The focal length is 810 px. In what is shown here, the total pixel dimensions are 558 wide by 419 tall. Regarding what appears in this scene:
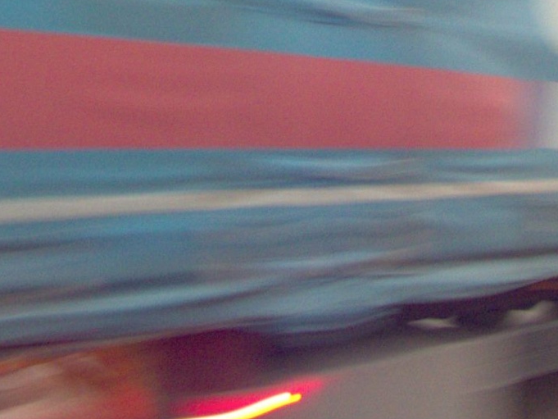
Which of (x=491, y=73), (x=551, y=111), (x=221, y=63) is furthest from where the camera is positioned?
(x=551, y=111)

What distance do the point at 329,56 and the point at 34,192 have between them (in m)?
1.06

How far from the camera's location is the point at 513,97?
128 inches

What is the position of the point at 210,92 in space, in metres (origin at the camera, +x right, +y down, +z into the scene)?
(-0.20, -0.34, 2.43)

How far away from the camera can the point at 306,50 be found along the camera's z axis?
8.58ft

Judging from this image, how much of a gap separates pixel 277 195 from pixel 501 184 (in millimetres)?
1071

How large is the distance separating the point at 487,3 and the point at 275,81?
3.48 feet

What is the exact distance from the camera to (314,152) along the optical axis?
2.69 m

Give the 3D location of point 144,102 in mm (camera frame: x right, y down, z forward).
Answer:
(-373, -289, 2304)

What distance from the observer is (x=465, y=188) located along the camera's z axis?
296 cm

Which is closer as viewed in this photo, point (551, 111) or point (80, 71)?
point (80, 71)

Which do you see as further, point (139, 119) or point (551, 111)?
point (551, 111)

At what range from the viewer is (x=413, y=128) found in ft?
9.62

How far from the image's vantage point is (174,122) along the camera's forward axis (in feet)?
7.77

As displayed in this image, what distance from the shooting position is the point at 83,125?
86.4 inches

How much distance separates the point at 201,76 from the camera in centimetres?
240

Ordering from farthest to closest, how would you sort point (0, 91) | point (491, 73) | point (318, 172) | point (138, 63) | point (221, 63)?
point (491, 73)
point (318, 172)
point (221, 63)
point (138, 63)
point (0, 91)

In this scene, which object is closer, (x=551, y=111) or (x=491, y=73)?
(x=491, y=73)

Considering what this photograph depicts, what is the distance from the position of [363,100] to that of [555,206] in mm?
1245

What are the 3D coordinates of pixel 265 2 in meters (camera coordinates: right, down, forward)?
(-0.04, -0.62, 2.51)

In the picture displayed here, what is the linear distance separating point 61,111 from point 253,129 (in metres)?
0.61

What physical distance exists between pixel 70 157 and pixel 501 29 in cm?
184

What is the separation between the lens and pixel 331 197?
8.94 feet
